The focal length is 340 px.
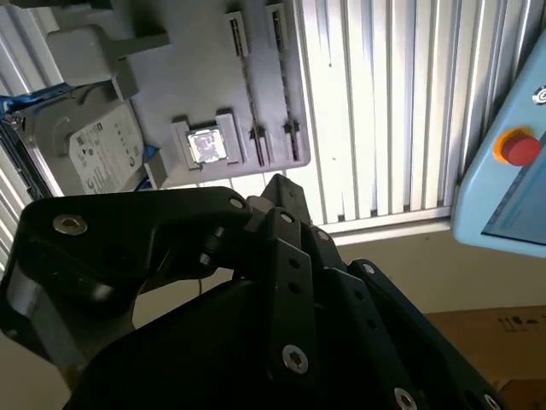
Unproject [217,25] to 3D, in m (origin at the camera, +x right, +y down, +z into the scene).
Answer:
(-0.050, -0.161, 0.302)

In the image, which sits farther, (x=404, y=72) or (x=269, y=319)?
(x=404, y=72)

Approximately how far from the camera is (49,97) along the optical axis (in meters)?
0.227

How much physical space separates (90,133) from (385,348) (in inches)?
10.62

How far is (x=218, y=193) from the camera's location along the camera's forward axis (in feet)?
0.366

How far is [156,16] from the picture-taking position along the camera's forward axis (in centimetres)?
29.9

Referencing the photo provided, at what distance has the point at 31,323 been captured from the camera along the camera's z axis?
0.232ft

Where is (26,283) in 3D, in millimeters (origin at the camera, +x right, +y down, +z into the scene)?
(-50, 16, 68)

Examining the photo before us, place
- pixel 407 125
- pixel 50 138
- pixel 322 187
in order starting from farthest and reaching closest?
pixel 322 187
pixel 407 125
pixel 50 138

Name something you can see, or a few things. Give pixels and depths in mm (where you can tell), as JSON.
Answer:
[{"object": "grey tray", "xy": [195, 76], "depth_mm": 324}, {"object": "blue-framed hard drive", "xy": [94, 149], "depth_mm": 268}, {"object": "cardboard box", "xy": [503, 341]}, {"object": "red button", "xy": [519, 147], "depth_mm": 315}, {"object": "slatted metal table", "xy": [384, 102], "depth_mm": 345}, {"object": "CPU", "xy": [205, 145], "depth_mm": 348}]

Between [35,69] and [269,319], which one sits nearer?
[269,319]

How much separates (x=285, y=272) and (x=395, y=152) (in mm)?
325

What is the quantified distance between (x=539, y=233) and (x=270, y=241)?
42.7cm

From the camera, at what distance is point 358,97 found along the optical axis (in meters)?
0.342

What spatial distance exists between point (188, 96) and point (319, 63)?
0.433 feet

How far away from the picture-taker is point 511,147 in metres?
0.318

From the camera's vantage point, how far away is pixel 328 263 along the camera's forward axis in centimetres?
10.9

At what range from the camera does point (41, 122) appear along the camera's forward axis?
0.714 ft
